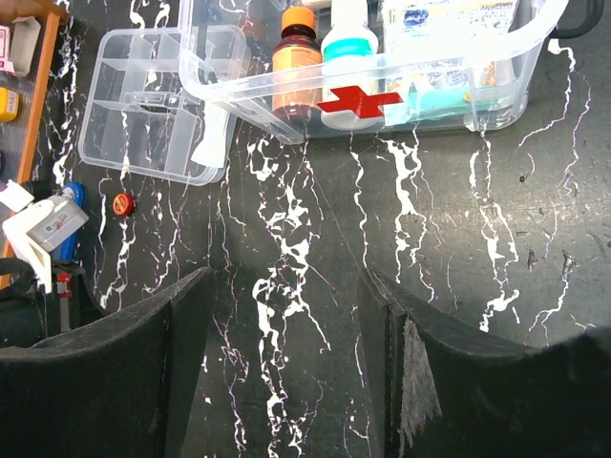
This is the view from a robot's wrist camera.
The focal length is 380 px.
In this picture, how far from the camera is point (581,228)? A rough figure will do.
246 millimeters, roughly.
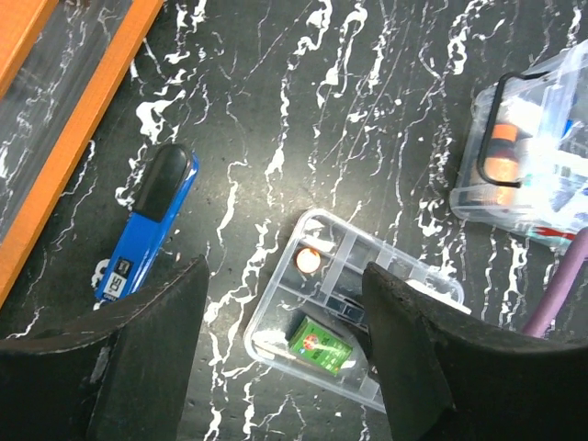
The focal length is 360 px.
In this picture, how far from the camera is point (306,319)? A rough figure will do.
354 millimeters, roughly.
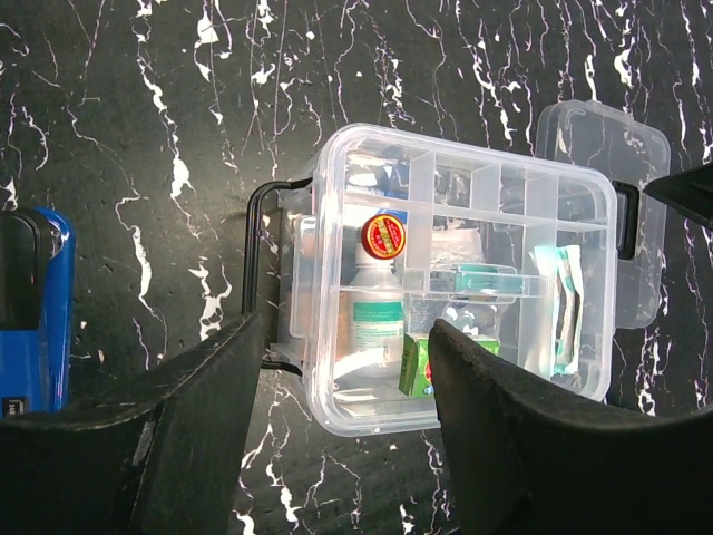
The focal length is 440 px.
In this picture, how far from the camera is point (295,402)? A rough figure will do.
342 millimeters, roughly.
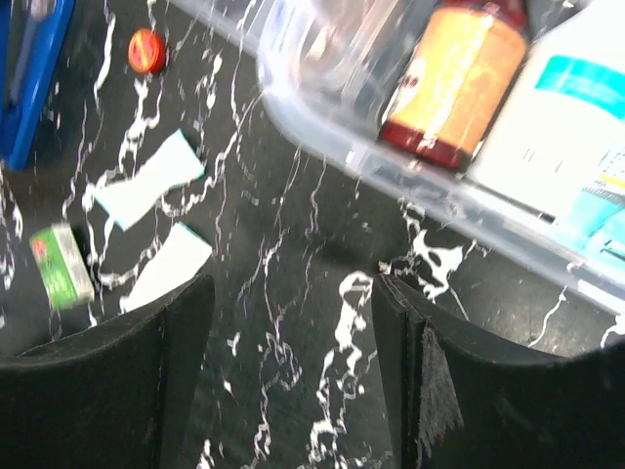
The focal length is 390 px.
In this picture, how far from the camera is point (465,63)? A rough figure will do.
153 millimeters, roughly.
